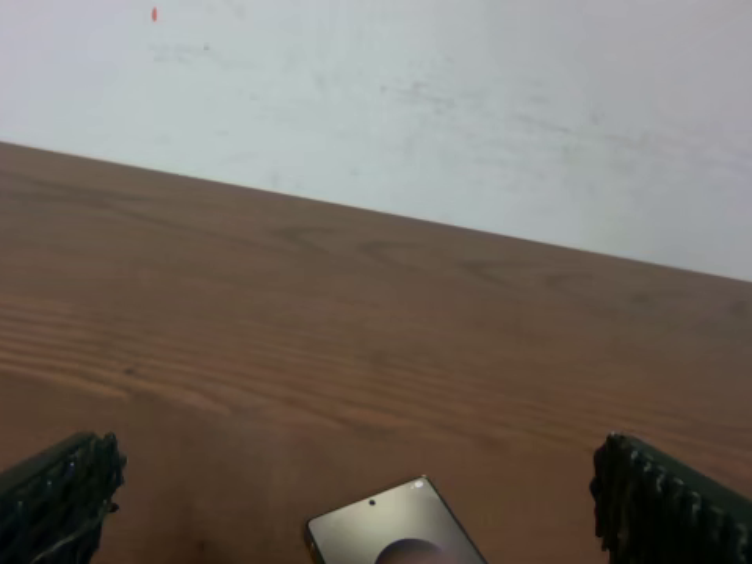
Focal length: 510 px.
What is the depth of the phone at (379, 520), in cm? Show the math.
True size ≈ 7.9 cm
Edges: (309, 520), (456, 520)
Size in pixels = 456 - 309 = 147 px
Depth = focal length * true size / size in pixels = 510 * 7.9 / 147 = 27.4 cm
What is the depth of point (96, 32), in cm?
52.9
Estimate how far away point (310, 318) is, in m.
0.418
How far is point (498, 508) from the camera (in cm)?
29.8
